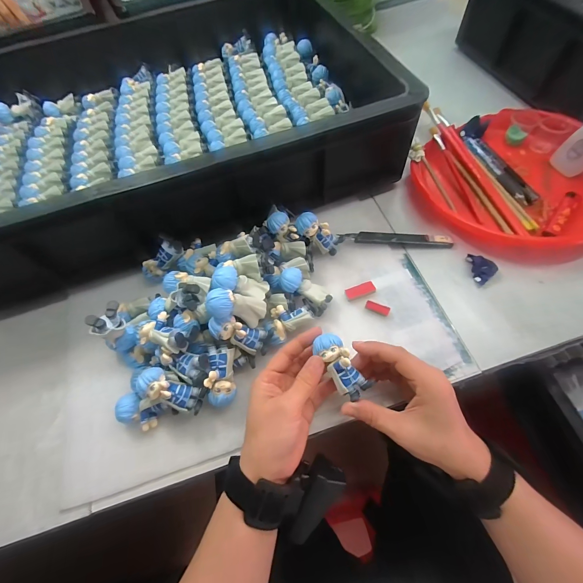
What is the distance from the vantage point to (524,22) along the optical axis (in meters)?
0.454

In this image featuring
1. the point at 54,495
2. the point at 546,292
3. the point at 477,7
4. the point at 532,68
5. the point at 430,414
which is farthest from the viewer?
the point at 477,7

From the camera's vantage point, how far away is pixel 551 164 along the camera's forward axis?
0.423 m

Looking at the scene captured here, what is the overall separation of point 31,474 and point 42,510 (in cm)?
3.5

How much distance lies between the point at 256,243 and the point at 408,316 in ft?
0.614

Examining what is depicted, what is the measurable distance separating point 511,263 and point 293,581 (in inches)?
17.43

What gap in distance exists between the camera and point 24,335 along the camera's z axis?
0.361 m

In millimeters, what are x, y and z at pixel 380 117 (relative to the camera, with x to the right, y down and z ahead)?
(96, -187, 324)

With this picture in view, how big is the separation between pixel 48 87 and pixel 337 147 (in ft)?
1.800

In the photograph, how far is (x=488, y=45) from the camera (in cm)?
51.8

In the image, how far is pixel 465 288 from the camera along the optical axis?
353 mm

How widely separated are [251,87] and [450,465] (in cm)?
55.6

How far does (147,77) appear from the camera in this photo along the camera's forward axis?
52.3cm

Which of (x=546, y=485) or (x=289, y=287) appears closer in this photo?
(x=289, y=287)

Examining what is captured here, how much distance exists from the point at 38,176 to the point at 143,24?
0.327 m

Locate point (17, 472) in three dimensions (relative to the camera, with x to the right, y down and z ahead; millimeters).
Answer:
(-261, 173, 288)

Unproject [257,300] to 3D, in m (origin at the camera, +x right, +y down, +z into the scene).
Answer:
(-0.033, 0.009, 0.296)

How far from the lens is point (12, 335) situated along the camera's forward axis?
36.1cm

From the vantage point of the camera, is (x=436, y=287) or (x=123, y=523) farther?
(x=123, y=523)

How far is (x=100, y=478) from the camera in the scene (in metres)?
0.288

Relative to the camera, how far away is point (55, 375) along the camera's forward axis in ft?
1.114

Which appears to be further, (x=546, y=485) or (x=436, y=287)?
(x=546, y=485)

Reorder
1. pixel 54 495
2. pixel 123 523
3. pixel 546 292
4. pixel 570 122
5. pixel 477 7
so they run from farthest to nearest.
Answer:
pixel 123 523
pixel 477 7
pixel 570 122
pixel 546 292
pixel 54 495
